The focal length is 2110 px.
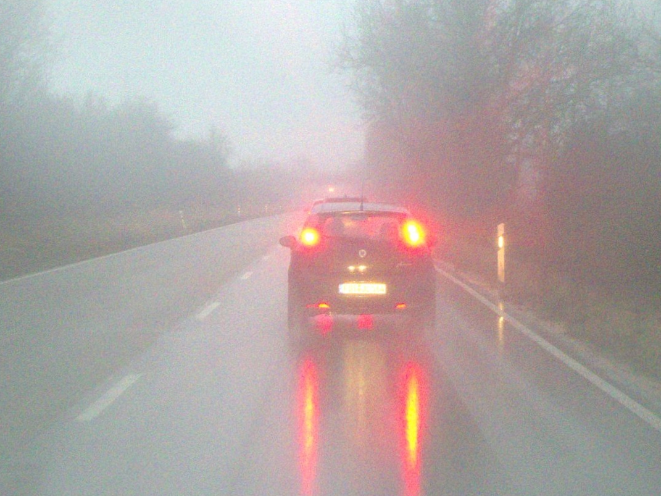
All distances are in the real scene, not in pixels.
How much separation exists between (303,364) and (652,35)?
24711mm

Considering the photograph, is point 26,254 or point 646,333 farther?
point 26,254

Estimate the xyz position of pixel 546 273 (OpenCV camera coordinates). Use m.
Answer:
(3.90, 0.47, 38.15)

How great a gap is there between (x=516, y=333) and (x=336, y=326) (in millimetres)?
16055

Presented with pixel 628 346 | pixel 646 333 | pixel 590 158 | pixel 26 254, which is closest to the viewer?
pixel 628 346

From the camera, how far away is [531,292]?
126ft

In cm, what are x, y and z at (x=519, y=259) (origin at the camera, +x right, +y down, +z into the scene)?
(343, 21, 3832)

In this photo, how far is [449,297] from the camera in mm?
22642

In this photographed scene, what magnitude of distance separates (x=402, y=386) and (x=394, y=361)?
28 centimetres

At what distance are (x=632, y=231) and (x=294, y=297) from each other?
1319 cm

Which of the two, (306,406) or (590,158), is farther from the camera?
(590,158)

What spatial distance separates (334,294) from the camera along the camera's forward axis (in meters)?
22.7

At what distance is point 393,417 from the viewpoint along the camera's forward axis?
22.7 meters

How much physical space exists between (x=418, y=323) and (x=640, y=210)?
13.3 meters

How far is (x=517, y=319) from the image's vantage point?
126 feet

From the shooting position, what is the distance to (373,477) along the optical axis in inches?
896

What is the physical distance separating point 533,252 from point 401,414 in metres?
15.9

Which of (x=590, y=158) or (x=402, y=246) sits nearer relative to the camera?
(x=402, y=246)

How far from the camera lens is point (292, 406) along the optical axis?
74.1 feet

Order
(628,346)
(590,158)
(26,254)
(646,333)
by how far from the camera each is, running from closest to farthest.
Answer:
(628,346) → (646,333) → (26,254) → (590,158)

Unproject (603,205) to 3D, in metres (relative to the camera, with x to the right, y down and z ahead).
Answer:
(6.13, -0.95, 47.50)

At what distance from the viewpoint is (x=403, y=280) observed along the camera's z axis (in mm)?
22696

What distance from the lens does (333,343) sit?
22736 millimetres
